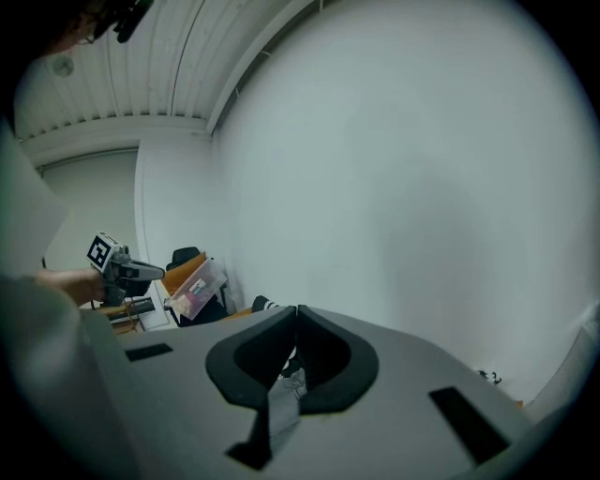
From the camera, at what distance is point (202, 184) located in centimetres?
165.5

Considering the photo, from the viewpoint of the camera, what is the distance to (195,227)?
1589mm

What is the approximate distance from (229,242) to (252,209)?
0.808 metres

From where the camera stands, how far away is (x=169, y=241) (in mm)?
1358

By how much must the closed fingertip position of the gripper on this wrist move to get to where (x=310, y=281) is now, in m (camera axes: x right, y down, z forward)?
(0.072, 0.187, 0.647)

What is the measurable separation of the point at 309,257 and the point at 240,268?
110.1cm

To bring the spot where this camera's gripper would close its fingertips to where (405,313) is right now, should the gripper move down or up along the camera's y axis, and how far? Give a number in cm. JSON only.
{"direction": "down", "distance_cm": 22.7}

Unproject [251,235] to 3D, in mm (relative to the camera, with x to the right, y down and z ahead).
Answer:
(-409, -19, 1190)

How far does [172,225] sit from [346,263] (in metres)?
1.951

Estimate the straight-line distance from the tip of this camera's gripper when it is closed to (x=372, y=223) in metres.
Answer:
0.480

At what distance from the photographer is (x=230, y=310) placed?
1.730 meters

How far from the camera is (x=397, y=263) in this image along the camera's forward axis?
43.1 cm

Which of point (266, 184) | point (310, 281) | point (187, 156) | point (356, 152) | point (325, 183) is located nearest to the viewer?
point (356, 152)

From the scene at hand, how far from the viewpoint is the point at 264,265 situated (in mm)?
1104

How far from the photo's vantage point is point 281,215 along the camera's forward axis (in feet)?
2.814

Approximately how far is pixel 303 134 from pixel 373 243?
25.08 inches

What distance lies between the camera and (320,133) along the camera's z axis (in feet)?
1.880

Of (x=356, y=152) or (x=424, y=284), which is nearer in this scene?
(x=424, y=284)

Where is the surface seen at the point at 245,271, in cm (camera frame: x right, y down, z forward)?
(-57.3, 35.7, 143.2)

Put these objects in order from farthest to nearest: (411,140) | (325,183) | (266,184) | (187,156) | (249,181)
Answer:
(187,156), (249,181), (266,184), (325,183), (411,140)

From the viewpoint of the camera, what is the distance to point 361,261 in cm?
53.3

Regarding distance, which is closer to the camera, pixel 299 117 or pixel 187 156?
pixel 299 117

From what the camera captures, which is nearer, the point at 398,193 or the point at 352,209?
the point at 398,193

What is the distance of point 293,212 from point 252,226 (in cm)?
52.8

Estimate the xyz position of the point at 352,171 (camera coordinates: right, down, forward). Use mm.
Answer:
(209, -263, 505)

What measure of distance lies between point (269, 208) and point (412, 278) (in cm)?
87.3

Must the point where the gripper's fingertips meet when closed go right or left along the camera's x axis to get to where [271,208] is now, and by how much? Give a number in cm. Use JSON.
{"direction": "left", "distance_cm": 17.8}
